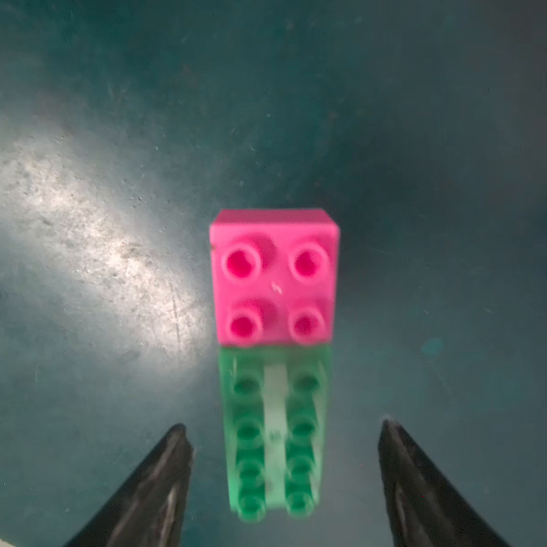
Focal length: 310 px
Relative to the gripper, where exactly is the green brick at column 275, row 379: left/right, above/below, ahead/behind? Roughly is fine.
About 0 cm left, 2 cm up and 0 cm forward.
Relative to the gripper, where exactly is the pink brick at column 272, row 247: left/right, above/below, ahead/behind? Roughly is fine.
About 0 cm left, 6 cm up and 1 cm forward.
